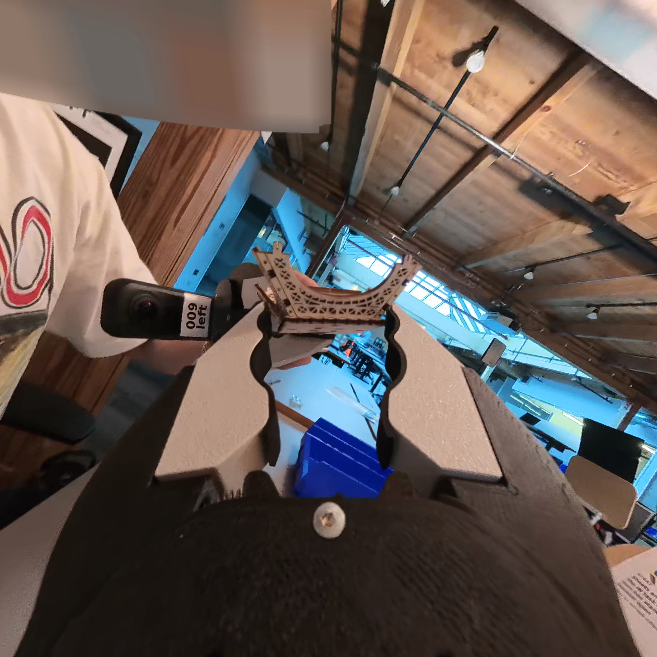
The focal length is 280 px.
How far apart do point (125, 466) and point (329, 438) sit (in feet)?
2.265

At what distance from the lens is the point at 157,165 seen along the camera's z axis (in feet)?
2.517

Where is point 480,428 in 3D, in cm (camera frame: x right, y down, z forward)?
(3.9, 2.6, 7.1)

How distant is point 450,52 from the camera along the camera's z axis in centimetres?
228.0

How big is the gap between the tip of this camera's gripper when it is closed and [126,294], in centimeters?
15.9

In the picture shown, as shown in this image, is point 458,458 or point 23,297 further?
point 23,297

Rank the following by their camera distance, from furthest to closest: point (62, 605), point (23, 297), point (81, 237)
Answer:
point (81, 237), point (23, 297), point (62, 605)

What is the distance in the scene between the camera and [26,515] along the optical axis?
0.278 metres

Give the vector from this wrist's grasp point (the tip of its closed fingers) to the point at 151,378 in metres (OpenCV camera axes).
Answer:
(-1.278, 0.377, 1.841)

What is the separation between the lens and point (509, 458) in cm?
6.4

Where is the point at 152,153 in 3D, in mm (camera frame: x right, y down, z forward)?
(-488, -486, 766)

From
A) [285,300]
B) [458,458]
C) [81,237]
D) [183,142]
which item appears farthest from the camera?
[183,142]

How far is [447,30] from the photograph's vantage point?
215.2cm

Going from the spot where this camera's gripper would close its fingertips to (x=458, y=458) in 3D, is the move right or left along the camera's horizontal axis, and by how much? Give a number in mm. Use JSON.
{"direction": "right", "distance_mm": 30}

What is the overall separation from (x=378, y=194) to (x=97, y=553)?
5.593 m

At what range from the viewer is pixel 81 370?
790 mm

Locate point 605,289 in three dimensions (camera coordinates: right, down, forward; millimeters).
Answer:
(3672, -515, 3654)

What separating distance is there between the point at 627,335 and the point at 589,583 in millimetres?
6332

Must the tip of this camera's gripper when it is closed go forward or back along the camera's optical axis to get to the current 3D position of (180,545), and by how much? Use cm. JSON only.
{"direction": "back", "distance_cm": 10.6}

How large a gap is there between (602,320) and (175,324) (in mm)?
6601

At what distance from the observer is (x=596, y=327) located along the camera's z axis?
484.5 centimetres

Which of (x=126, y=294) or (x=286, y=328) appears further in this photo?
(x=126, y=294)

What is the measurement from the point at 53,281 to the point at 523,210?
4.381 metres

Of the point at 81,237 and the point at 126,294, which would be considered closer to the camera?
the point at 126,294

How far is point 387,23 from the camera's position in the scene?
233.4 centimetres

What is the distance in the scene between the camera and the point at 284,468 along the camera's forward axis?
598mm

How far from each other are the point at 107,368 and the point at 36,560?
29.22 inches
